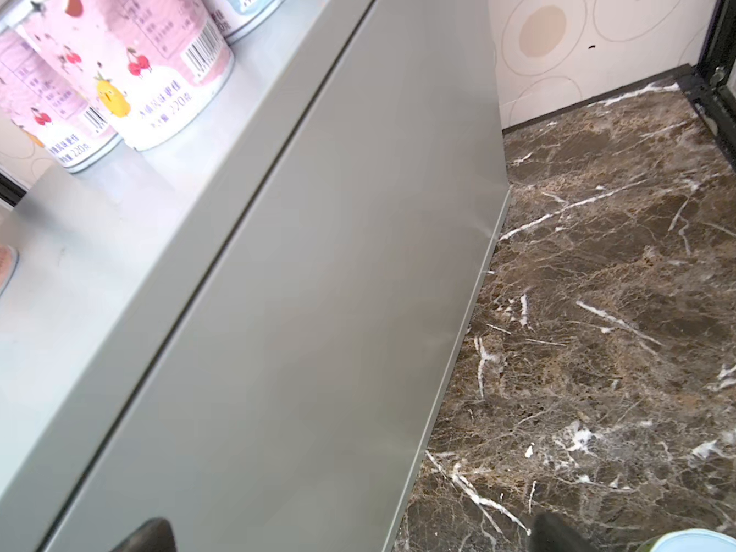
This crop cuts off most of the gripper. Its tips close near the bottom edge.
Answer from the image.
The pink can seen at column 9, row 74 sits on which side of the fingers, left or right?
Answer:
left
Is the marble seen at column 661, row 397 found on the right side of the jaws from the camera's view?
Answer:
yes
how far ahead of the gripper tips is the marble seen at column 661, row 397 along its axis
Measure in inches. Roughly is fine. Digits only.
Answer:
8
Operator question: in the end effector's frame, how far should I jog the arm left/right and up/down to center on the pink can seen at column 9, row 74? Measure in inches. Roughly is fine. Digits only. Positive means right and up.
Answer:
-7, 4
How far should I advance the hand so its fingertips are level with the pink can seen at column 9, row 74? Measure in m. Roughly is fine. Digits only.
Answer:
0.16
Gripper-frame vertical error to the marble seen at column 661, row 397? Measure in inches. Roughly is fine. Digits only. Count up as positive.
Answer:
-5
